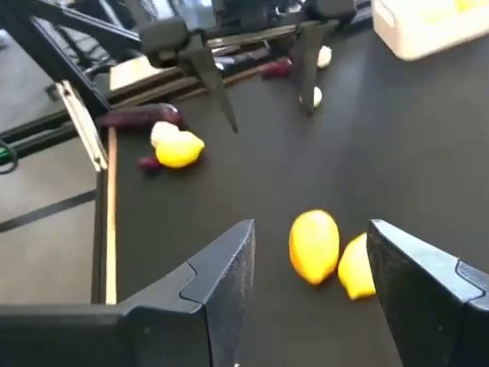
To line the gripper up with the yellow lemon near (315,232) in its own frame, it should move 1.8 centimetres right and 12.2 centimetres down.
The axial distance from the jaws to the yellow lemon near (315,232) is 22.2 centimetres.
